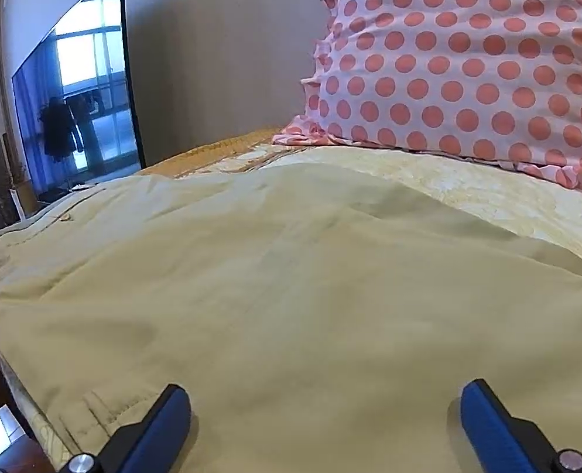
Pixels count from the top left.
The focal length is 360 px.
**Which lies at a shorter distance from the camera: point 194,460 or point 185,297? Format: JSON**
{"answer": "point 194,460"}

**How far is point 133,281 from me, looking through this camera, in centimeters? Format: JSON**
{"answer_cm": 18.0}

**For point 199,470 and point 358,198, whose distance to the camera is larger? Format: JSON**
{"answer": "point 358,198"}

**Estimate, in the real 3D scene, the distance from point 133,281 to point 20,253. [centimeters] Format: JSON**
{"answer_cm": 16.1}

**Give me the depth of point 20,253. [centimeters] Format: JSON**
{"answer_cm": 24.4}

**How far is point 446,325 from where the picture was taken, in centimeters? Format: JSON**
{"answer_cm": 12.7}

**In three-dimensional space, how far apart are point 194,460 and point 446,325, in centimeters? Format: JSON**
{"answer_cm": 10.3}

